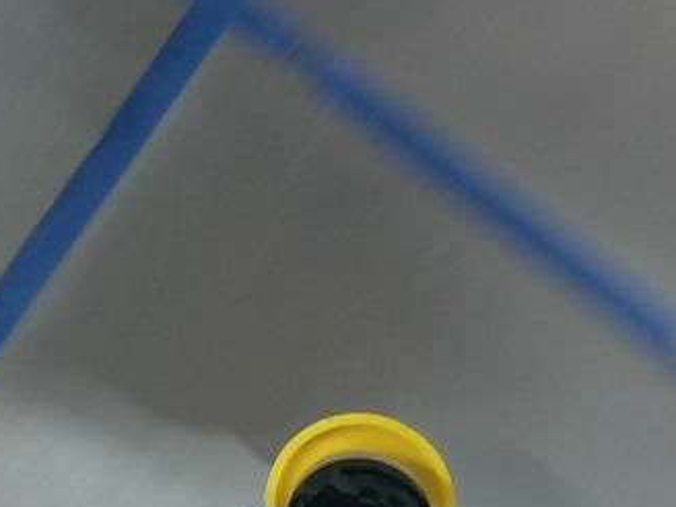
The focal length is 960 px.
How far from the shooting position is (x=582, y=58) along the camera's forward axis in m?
0.252

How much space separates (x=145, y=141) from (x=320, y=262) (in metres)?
0.054

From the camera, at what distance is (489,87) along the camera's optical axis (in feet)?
0.818

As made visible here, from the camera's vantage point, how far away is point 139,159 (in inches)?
9.35

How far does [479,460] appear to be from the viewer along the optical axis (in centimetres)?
25.5

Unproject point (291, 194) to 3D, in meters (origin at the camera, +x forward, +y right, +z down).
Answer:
(0.244, -0.012, -0.015)

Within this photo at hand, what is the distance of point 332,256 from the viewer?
24.6cm

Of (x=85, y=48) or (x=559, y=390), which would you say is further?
(x=559, y=390)

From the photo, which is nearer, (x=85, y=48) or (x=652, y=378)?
(x=85, y=48)

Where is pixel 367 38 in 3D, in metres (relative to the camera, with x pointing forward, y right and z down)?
(0.244, 0.007, -0.055)

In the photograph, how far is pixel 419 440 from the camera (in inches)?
7.59

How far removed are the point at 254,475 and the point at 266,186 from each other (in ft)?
0.246

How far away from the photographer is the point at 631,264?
0.258 metres

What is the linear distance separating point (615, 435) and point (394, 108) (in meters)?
0.105

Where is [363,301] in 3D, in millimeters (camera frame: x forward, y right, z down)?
(248, 7, 13)

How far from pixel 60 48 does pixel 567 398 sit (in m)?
0.159

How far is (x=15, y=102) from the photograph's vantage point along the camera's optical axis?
23.2cm

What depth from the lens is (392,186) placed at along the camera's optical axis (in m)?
0.247

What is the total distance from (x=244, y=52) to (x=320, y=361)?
0.267 feet

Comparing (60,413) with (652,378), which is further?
(652,378)

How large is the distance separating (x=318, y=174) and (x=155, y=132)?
0.139 feet
